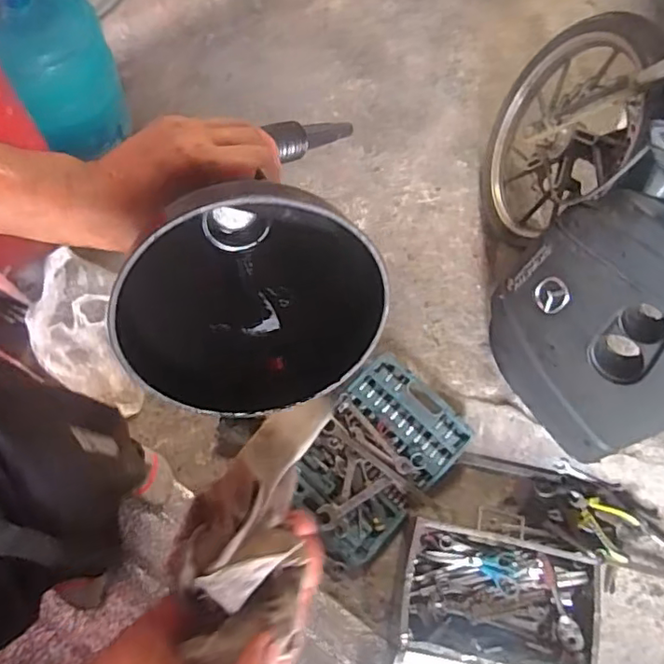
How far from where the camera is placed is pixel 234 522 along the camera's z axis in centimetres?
29.2

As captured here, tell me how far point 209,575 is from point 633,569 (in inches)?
51.17

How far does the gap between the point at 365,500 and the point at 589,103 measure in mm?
917

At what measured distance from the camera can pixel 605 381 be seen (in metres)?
1.144

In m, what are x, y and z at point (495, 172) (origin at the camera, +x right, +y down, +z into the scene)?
(0.414, -0.410, 1.430)

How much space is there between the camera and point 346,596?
1231 mm

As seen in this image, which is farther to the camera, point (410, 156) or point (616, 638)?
point (410, 156)

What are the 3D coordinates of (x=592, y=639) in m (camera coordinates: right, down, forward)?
(0.510, 0.598, 1.167)

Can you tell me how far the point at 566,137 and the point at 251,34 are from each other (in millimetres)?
878

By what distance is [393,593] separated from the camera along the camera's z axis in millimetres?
1224

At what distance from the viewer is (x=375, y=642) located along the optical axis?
119.3 centimetres

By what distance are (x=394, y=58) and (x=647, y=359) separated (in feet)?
3.474

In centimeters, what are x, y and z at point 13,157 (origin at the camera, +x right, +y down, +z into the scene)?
(-19.2, -10.6, 33.2)

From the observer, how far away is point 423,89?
156.7 cm

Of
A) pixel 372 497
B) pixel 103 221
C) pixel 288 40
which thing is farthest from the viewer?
pixel 288 40

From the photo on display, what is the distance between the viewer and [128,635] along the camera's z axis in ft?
1.069

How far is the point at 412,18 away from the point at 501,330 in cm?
100.6

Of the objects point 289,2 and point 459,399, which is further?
point 289,2

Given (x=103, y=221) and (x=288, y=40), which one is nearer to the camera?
(x=103, y=221)

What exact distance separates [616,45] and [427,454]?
3.112 feet

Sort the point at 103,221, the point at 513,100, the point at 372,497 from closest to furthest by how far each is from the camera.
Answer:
the point at 103,221 < the point at 372,497 < the point at 513,100

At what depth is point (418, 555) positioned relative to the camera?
122.8cm

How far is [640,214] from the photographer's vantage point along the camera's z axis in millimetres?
971
